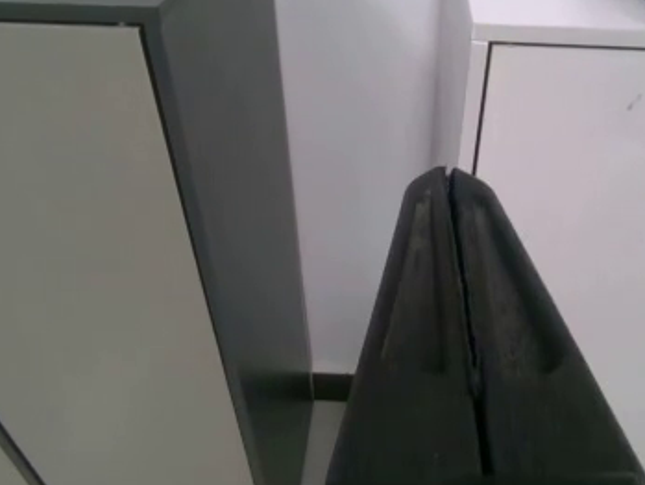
Q: Determine whether the point at (329,26) is positioned farther from the camera than the point at (533,12). (yes/no)
A: Yes.
Q: How far into the scene is the point at (206,215), counting from the camera? Round it.
A: 44 centimetres.
Q: What depth does the camera see the point at (252,476) at? Round it.
A: 69 centimetres.
Q: For the point at (296,93) and the point at (43,78), whose distance to the camera is larger?
A: The point at (296,93).
Q: does the point at (272,334) sit further than 50 centimetres away from the lens
(yes/no)
A: Yes.
Q: Now find how far the point at (329,26) is from the point at (252,476). Round it.
A: 49 centimetres.
